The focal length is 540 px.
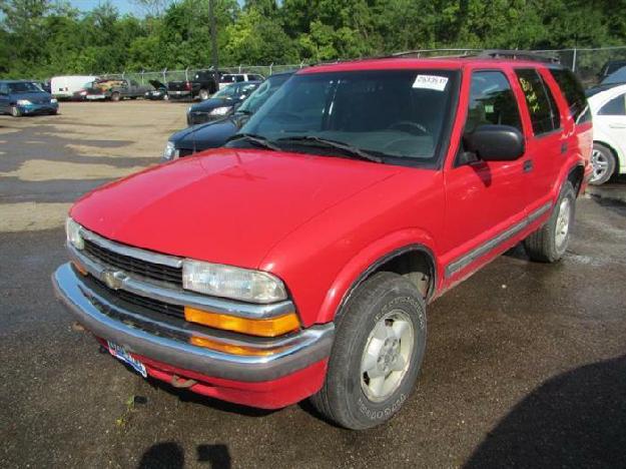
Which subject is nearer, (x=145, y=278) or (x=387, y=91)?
(x=145, y=278)

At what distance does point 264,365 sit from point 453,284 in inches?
67.2

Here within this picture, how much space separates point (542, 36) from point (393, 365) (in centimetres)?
3647

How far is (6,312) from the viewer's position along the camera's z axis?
441 centimetres

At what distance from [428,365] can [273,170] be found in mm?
1609

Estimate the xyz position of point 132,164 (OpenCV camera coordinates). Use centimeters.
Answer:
(-393, -152, 1173)

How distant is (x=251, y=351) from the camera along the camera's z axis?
2.30m

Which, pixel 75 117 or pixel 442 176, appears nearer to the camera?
pixel 442 176

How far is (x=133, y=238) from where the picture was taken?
2.56 meters

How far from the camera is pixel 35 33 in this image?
65000mm

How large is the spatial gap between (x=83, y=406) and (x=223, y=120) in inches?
235

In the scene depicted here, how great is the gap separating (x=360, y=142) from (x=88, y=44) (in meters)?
67.7

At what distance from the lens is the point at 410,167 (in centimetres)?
306

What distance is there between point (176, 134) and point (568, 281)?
5831 mm

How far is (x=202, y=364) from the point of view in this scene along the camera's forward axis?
2.34m

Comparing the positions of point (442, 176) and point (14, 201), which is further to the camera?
point (14, 201)

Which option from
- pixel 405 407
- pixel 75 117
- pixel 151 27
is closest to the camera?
pixel 405 407

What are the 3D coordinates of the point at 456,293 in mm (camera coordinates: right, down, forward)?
(1240, 507, 4660)

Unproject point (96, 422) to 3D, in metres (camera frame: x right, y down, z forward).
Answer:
(-1.21, 1.05, 3.00)

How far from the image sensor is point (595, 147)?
340 inches

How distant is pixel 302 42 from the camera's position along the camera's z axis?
46562mm

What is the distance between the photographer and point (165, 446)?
2.79 meters

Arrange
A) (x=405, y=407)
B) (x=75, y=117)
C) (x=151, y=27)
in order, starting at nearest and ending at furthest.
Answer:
1. (x=405, y=407)
2. (x=75, y=117)
3. (x=151, y=27)
